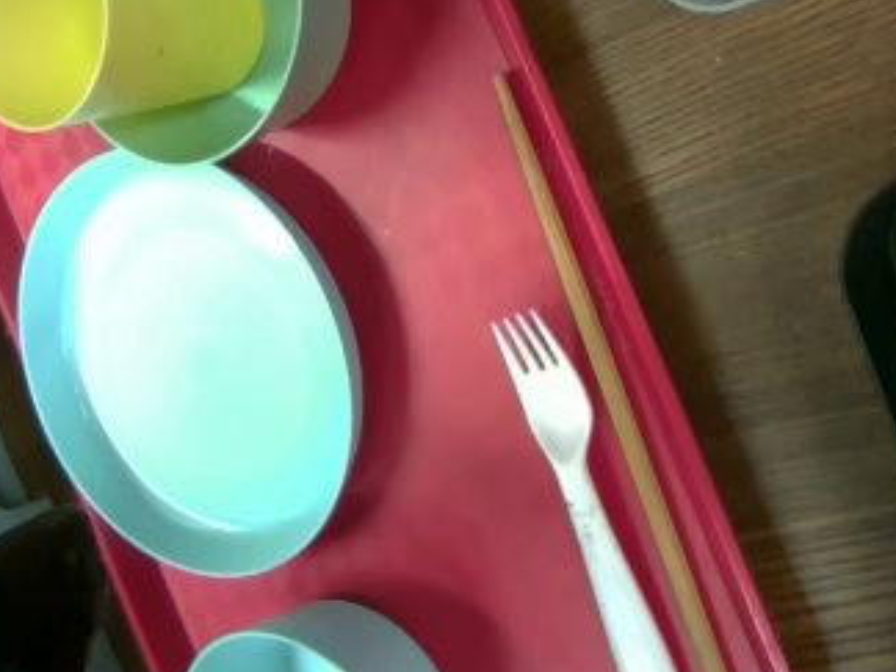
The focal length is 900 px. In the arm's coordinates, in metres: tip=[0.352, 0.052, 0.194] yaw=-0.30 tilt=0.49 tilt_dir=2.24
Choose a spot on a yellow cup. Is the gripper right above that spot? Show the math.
Yellow cup: pixel (106, 9)
Where the gripper would land: (797, 243)
Gap right in the picture ≈ -0.187 m
Gap up in the picture ≈ 0.070 m
Picture right, in the arm's axes = (cos(yaw), sin(yaw)) = (cos(-0.30), sin(-0.30)) = (0.955, -0.296)
Picture up, in the arm's axes = (-sin(yaw), cos(yaw)) = (0.296, 0.955)
Move = gap right × picture right + gap up × picture up = -0.187 × (0.955, -0.296) + 0.070 × (0.296, 0.955) = (-0.158, 0.122) m
New position = tip + move = (0.352, 0.052) + (-0.158, 0.122) = (0.194, 0.174) m
Distance to move = √((-0.158)² + 0.122²) = 0.200 m
Lined up (within 0.02 m)? 0.200 ≥ 0.02, so no
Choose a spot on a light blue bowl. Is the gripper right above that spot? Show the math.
Light blue bowl: pixel (277, 667)
Where the gripper would land: (797, 243)
Gap right in the picture ≈ -0.200 m
Gap up in the picture ≈ -0.194 m
Picture right, in the arm's axes = (cos(yaw), sin(yaw)) = (cos(-0.30), sin(-0.30)) = (0.955, -0.296)
Picture up, in the arm's axes = (-sin(yaw), cos(yaw)) = (0.296, 0.955)
Move = gap right × picture right + gap up × picture up = -0.200 × (0.955, -0.296) + (-0.194) × (0.296, 0.955) = (-0.248, -0.126) m
New position = tip + move = (0.352, 0.052) + (-0.248, -0.126) = (0.104, -0.074) m
Distance to move = √((-0.248)² + (-0.126)²) = 0.278 m
Lined up (within 0.02 m)? 0.278 ≥ 0.02, so no
